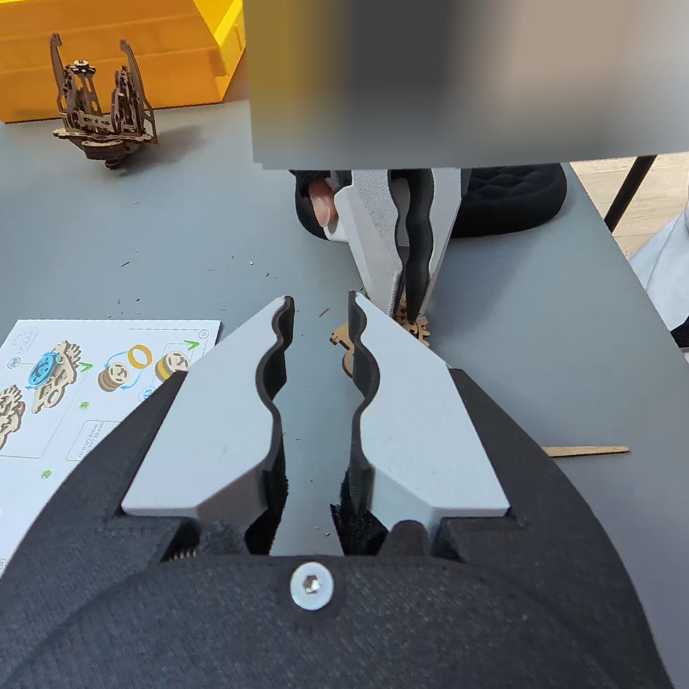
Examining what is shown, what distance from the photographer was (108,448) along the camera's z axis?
73 millimetres

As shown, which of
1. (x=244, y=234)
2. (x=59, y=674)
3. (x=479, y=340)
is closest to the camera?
(x=59, y=674)

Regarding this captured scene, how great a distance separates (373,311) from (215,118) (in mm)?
352

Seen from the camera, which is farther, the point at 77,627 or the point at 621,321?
the point at 621,321

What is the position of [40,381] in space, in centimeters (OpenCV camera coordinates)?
(-17.9, 2.0, 20.5)

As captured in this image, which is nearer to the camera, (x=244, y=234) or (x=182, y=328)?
(x=182, y=328)

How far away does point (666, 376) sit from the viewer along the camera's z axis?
187 mm

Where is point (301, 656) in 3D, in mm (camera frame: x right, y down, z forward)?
(-5, 37, 46)

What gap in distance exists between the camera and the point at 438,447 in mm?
76

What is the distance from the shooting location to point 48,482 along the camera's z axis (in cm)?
17.2

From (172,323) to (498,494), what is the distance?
0.683 ft

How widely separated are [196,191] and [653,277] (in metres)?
0.333

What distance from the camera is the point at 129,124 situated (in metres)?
0.298

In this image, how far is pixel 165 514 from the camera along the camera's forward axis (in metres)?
0.063

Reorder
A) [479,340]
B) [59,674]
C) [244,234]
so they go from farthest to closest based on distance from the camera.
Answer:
[244,234], [479,340], [59,674]

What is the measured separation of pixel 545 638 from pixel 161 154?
1.327ft

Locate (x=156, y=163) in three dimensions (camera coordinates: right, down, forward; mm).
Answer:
(-174, -169, 319)

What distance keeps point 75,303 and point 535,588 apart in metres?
0.284

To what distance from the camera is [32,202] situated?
0.303 m

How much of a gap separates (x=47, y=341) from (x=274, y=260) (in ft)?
0.499

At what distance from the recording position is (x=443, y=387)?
9.1 cm

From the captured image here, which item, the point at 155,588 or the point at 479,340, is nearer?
the point at 155,588

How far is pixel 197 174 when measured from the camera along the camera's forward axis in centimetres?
30.5
